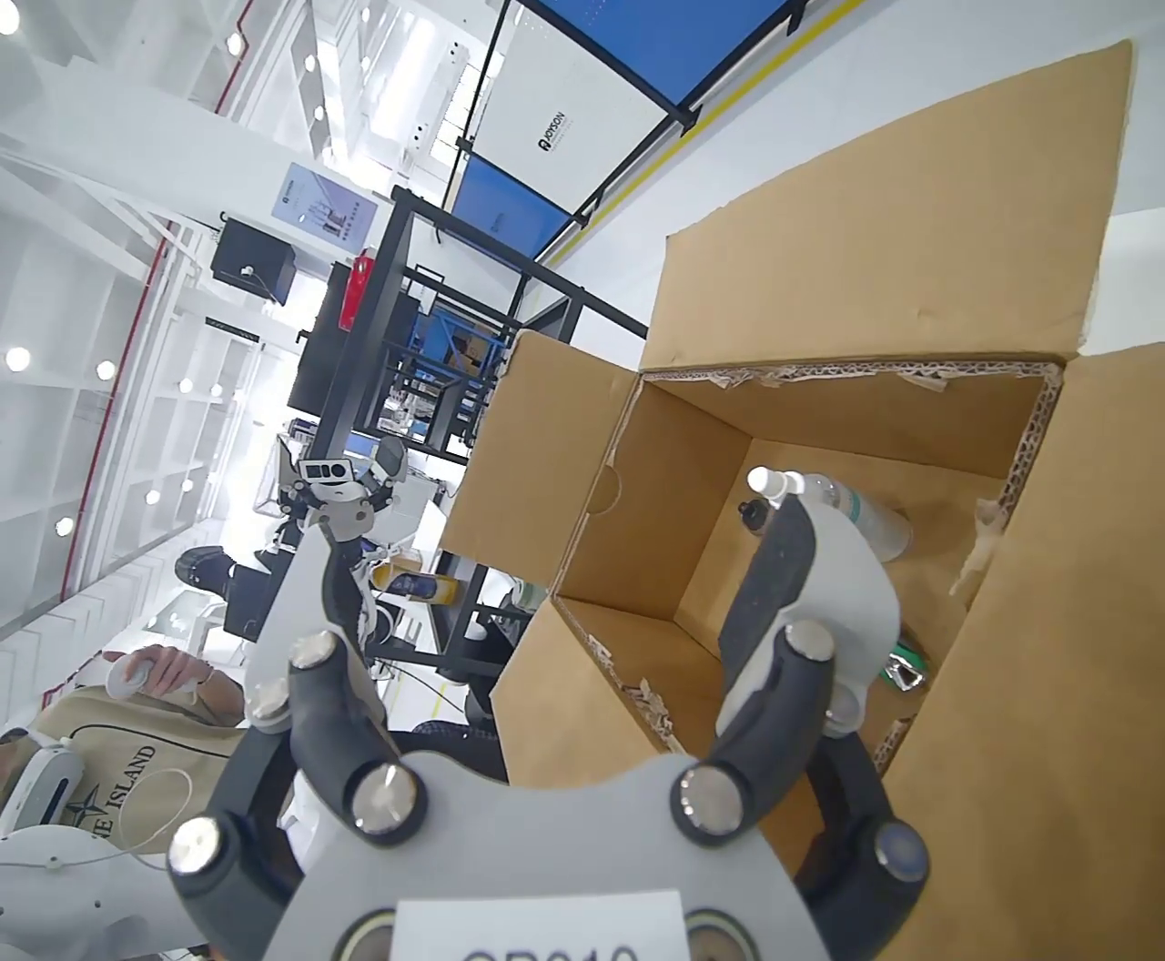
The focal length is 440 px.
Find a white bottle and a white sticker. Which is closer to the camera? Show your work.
White bottle: pixel (887, 531), depth ≈ 29.5 cm
White sticker: pixel (608, 925), depth ≈ 4.8 cm
Compare the depths: 4.8 < 29.5
Closer to the camera: white sticker
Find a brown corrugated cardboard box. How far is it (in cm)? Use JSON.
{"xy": [879, 318], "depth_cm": 20.7}
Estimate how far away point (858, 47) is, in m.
1.421
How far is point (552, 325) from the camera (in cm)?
91.9
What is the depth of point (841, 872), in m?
0.064
